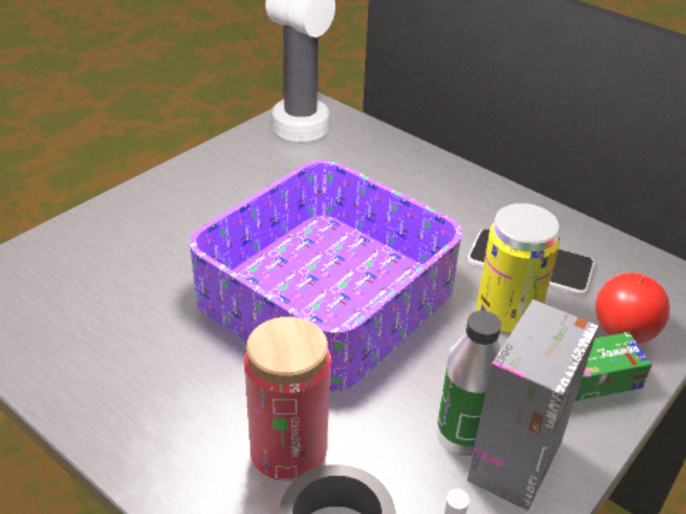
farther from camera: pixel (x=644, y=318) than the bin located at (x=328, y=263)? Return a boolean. False
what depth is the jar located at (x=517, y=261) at Around 85.1 centimetres
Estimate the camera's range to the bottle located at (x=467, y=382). Around 72.6 centimetres
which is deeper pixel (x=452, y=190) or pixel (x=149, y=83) Pixel (x=149, y=83)
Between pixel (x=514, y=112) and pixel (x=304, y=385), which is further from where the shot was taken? Pixel (x=514, y=112)
